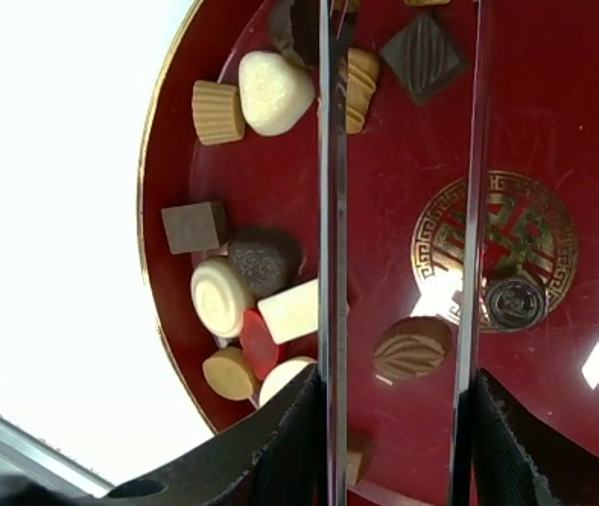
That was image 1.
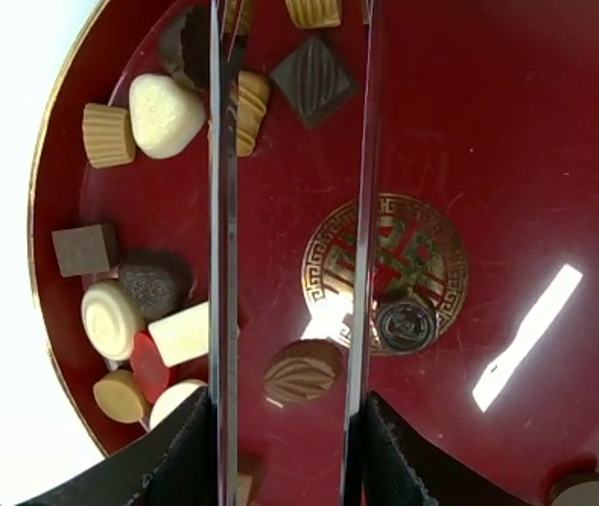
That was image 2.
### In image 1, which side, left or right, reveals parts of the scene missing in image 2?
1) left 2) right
1

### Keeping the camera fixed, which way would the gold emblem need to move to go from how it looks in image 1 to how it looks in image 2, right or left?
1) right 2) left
2

